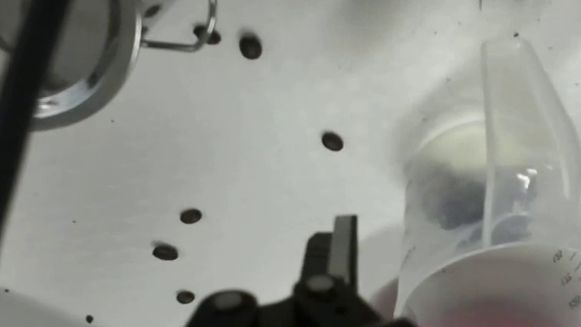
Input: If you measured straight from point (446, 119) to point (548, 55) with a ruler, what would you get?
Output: 5.0 cm
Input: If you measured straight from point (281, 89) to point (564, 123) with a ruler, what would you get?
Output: 12.2 cm
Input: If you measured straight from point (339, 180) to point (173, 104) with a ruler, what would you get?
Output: 8.3 cm
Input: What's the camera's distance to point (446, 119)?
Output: 24.3 cm
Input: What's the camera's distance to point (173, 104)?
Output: 25.6 cm
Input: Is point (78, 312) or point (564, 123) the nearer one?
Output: point (564, 123)
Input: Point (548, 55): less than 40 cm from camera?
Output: yes
